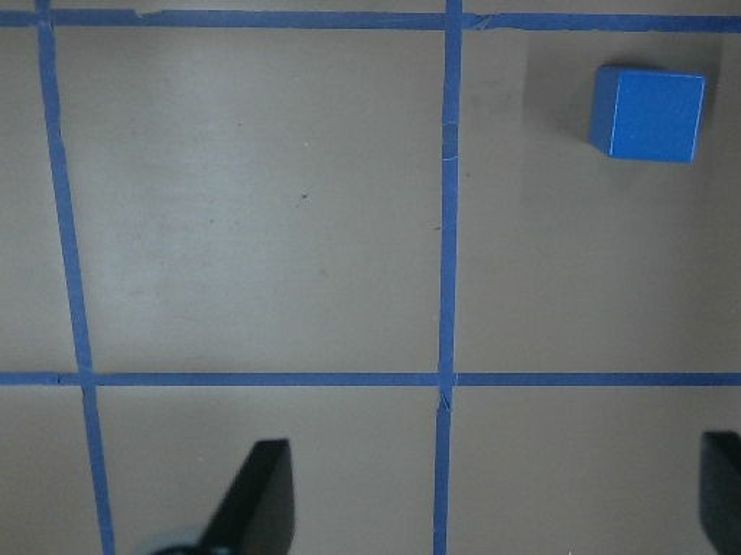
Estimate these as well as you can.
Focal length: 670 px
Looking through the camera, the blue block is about 38 cm away.
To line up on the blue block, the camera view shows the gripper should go up.
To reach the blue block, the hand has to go right.
